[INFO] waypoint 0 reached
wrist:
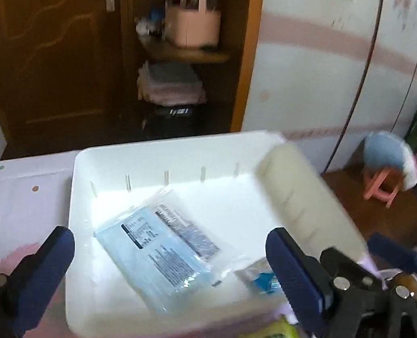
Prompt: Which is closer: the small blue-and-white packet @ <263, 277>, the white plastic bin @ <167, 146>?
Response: small blue-and-white packet

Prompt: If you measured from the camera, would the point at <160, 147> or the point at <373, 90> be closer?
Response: point at <160, 147>

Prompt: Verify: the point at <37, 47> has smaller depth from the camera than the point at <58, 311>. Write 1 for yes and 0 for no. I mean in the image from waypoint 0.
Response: 0

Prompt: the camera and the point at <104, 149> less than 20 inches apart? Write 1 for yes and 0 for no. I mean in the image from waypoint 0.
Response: 1

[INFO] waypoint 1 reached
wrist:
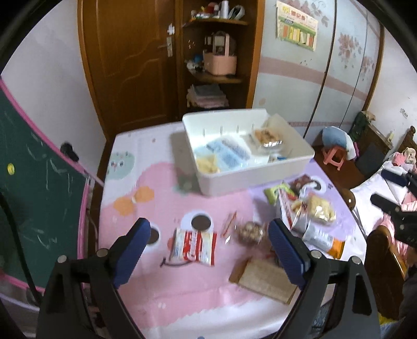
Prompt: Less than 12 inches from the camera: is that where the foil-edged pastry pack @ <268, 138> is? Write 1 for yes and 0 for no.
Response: 0

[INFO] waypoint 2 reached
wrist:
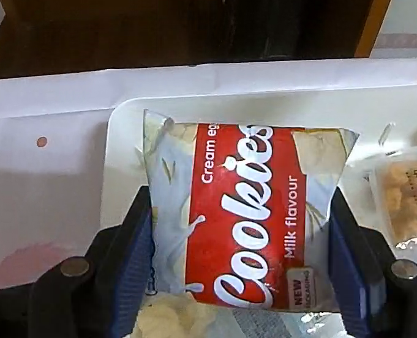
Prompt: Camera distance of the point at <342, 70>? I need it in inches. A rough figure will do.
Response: 16

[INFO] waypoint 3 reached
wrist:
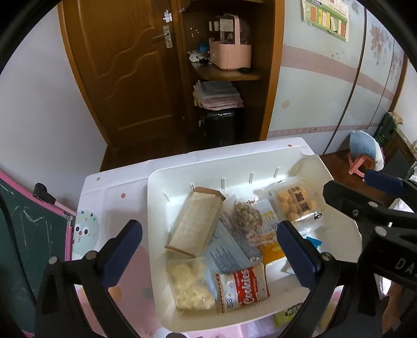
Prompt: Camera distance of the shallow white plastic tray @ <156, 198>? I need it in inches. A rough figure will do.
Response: 10

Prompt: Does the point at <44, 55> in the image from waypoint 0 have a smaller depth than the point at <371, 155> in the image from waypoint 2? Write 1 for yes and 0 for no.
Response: 0

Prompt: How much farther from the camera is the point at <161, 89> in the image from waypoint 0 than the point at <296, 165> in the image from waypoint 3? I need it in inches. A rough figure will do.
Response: 30

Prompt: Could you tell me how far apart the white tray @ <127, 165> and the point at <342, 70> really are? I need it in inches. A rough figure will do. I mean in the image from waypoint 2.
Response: 11

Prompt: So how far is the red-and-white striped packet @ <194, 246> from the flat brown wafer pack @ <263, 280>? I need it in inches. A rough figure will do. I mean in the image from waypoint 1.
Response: 6

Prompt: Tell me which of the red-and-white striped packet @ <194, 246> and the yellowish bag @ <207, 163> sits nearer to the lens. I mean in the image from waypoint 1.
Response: red-and-white striped packet

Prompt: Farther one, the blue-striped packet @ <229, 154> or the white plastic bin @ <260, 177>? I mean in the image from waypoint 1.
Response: blue-striped packet

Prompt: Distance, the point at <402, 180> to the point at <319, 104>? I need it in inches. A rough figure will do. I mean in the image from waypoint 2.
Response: 4

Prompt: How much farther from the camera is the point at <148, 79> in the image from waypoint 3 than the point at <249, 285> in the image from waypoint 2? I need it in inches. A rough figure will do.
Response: 36

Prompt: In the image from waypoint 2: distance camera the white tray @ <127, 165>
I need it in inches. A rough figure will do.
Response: 11

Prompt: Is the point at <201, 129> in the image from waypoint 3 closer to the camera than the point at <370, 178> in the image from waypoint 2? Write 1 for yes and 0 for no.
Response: 0

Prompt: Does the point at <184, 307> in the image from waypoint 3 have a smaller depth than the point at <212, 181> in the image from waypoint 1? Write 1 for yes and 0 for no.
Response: 1

